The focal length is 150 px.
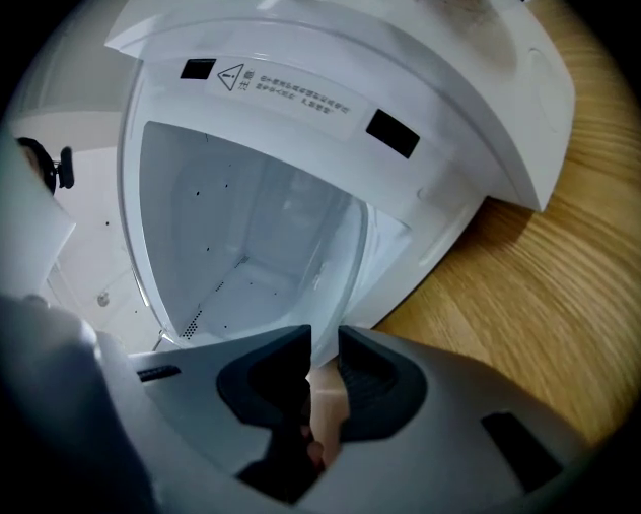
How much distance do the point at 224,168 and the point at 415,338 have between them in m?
0.29

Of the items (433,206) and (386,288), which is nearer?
(433,206)

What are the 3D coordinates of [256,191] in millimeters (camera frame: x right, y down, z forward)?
(-131, -131, 283)

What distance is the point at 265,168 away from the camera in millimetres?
259

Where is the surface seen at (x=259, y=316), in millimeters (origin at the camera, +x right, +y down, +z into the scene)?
(-124, 120, 289)

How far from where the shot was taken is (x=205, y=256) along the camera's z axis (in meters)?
0.23

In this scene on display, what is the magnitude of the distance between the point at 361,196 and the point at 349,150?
2.1cm

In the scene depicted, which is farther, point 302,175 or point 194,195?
point 302,175

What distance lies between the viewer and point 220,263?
0.28 meters

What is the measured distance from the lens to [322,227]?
0.33 meters

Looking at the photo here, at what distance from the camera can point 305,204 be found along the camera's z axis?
306mm

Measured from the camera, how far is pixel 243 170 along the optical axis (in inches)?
8.65

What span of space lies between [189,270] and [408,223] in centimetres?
27.3

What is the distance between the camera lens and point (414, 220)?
69 millimetres

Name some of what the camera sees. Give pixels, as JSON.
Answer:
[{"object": "turntable plate", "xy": [348, 265]}]

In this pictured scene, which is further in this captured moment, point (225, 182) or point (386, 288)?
point (225, 182)

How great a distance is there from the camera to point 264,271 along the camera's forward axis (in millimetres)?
379

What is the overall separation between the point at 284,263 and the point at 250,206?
164 millimetres
